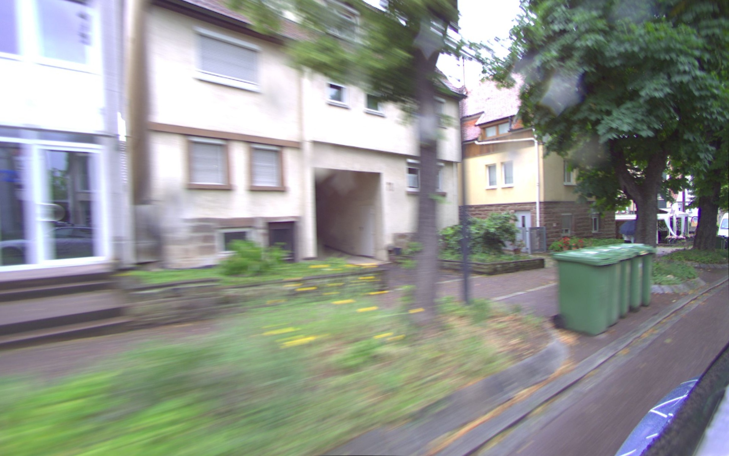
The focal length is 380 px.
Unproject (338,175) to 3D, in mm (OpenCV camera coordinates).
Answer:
(-885, -1968, 16135)

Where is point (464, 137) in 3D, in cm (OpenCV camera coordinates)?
(154, -122, 554)

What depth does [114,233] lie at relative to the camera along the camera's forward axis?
769 centimetres

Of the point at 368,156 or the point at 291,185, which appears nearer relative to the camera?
the point at 291,185

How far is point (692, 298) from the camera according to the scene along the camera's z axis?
714 cm

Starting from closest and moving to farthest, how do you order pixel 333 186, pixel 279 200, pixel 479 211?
pixel 279 200 < pixel 333 186 < pixel 479 211

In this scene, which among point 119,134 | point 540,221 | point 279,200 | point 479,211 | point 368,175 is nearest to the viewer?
point 119,134

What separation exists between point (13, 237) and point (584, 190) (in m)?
14.5

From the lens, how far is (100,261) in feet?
25.0

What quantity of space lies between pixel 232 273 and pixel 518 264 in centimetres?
878

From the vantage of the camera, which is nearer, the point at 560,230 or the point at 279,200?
the point at 279,200

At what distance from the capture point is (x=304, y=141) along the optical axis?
433 inches

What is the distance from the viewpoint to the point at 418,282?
30.9ft

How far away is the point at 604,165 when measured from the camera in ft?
36.2

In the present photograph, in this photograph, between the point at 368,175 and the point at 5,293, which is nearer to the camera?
the point at 5,293

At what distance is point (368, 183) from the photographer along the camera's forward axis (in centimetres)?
1435

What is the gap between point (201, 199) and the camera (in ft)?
30.1

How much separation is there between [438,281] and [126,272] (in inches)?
262

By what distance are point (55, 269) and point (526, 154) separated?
19.6 meters

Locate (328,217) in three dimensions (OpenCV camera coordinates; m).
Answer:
(-1.43, -0.25, 17.11)

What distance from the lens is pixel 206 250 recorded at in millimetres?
9202

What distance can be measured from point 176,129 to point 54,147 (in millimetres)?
2314

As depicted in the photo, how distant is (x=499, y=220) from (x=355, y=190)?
5.55 metres
